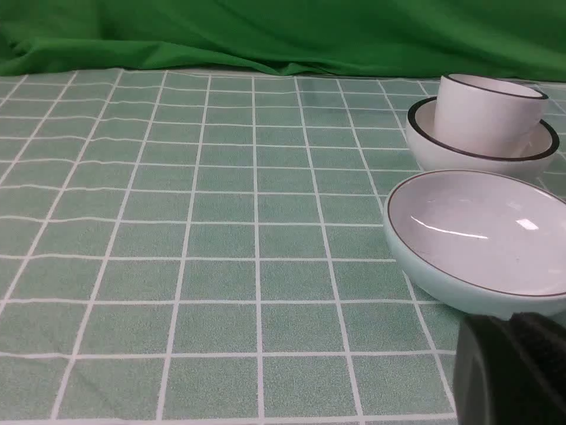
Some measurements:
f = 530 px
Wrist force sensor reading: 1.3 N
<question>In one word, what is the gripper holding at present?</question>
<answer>Nothing</answer>
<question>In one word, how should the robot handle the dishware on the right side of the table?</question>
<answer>Gently</answer>
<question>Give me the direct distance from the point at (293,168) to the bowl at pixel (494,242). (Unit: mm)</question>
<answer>Approximately 168 millimetres.</answer>
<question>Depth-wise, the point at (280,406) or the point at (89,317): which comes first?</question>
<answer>The point at (280,406).</answer>
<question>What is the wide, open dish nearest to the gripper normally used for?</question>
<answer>Holding or serving food</answer>
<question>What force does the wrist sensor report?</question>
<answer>1.3 N</answer>
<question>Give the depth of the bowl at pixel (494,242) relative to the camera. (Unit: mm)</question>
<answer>Approximately 364 millimetres.</answer>
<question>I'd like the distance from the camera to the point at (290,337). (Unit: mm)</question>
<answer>Approximately 293 millimetres.</answer>
